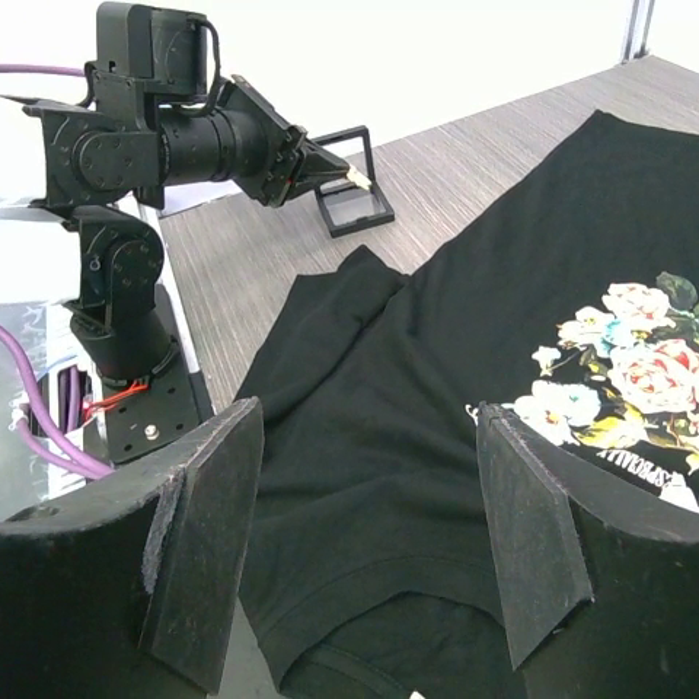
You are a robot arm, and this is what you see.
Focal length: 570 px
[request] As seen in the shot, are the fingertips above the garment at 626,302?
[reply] No.
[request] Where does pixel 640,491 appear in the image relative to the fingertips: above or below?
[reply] Pixel 640,491 appears below the fingertips in the image.
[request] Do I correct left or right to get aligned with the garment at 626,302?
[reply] I'd say right.
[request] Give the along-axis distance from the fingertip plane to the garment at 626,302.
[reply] 24.7 cm more.
